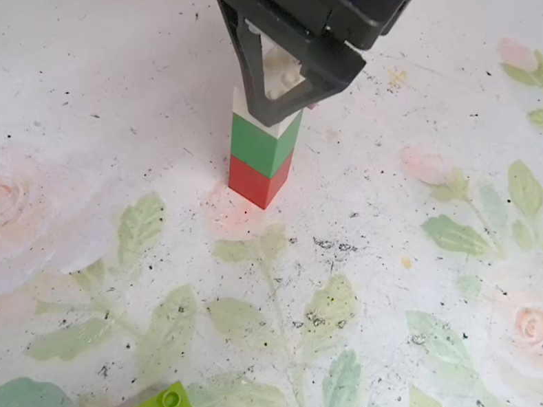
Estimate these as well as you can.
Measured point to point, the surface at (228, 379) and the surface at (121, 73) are 23.8 centimeters apart.
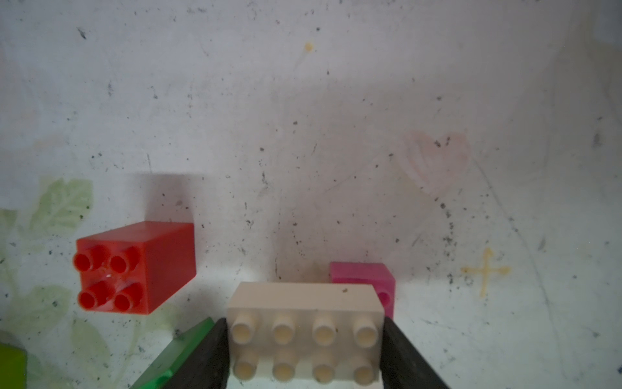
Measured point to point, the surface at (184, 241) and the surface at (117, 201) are 5.3 centimeters apart.
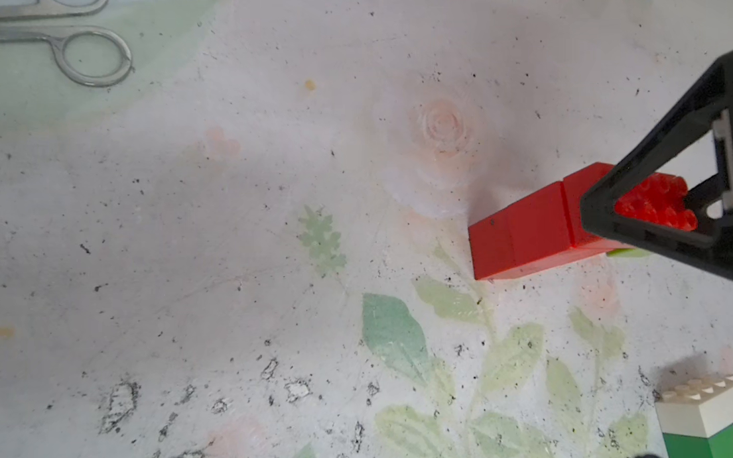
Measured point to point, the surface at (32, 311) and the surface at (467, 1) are 30.7 centimeters apart.
